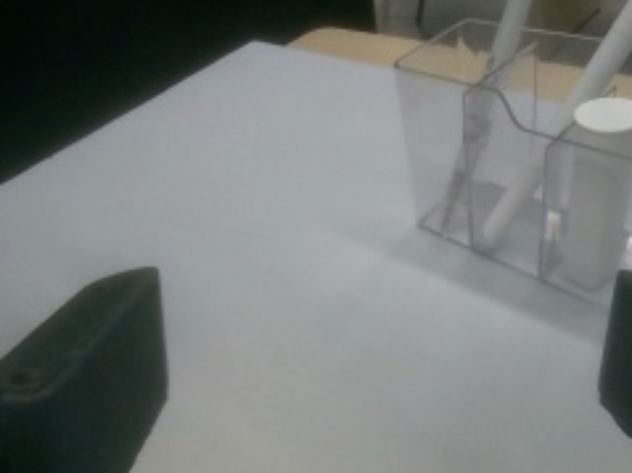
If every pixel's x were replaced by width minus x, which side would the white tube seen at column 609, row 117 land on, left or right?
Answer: Left
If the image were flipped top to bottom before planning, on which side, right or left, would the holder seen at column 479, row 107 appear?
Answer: Right
